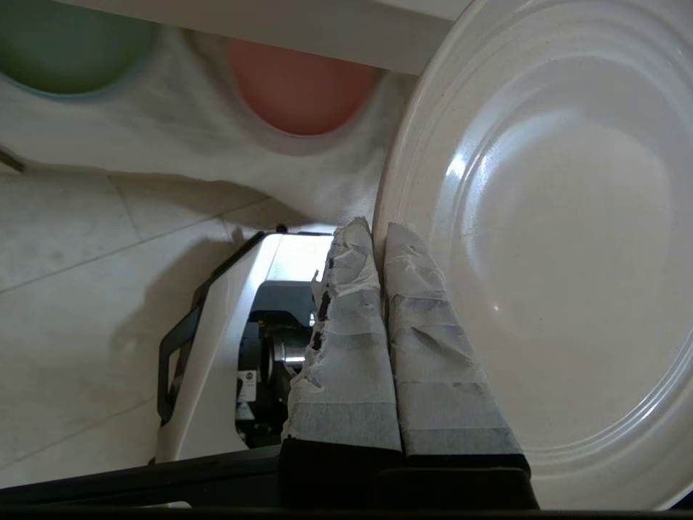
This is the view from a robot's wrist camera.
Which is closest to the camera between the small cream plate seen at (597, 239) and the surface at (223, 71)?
the small cream plate seen at (597, 239)
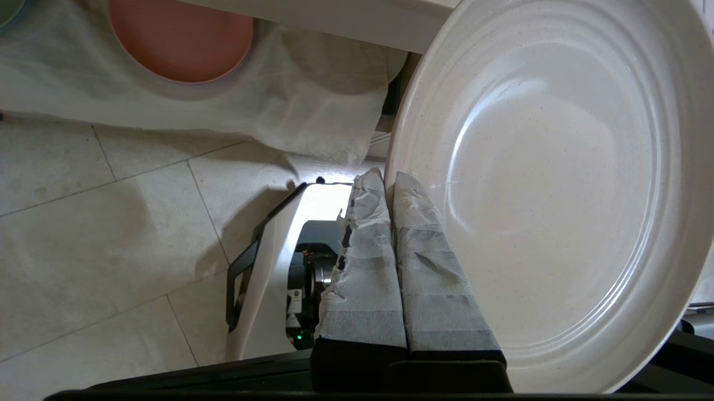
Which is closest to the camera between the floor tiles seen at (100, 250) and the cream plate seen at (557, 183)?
the cream plate
